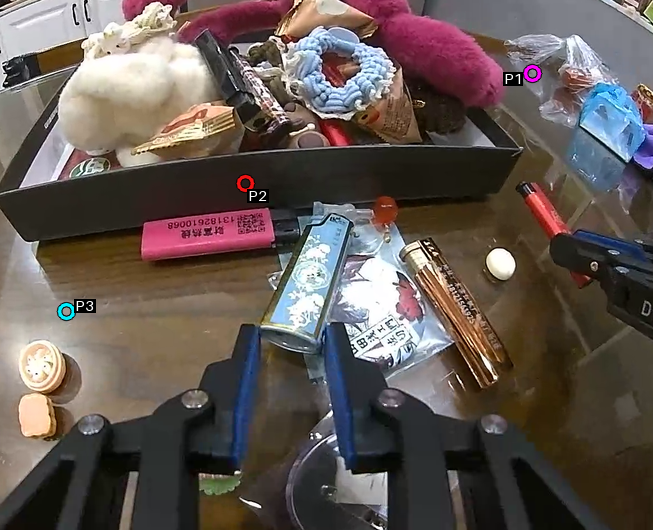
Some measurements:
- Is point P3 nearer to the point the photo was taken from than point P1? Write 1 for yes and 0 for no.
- 1
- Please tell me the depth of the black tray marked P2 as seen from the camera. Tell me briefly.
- Somewhere near 6.2 inches.
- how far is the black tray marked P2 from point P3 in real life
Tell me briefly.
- Straight line: 4.4 inches.
